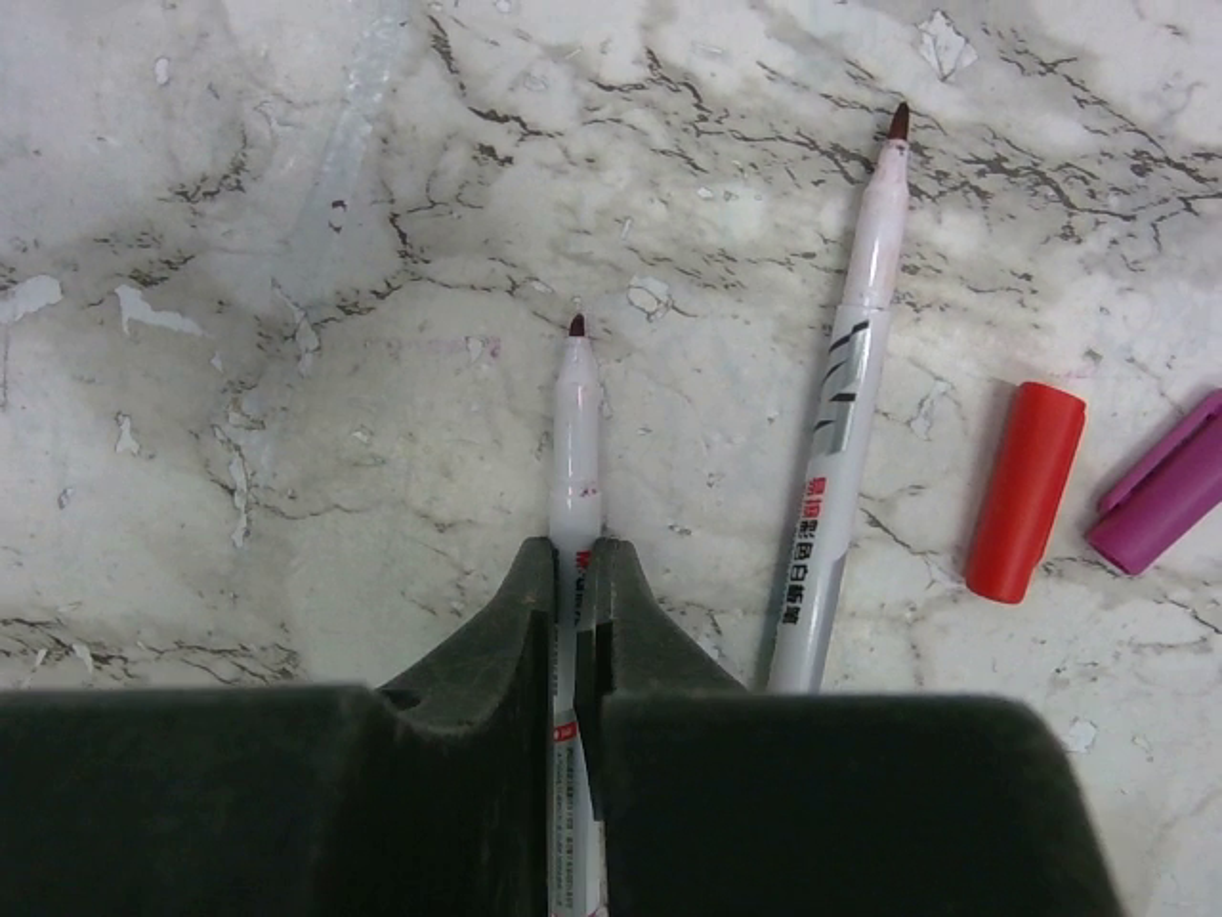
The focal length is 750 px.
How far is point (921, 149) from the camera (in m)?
0.137
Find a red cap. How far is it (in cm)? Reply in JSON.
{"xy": [1045, 421], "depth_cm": 13.6}
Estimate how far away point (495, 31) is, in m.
0.135
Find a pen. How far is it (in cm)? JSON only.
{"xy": [863, 316], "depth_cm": 13.4}
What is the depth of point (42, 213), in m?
0.143
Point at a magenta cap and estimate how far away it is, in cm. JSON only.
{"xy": [1169, 491], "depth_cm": 13.9}
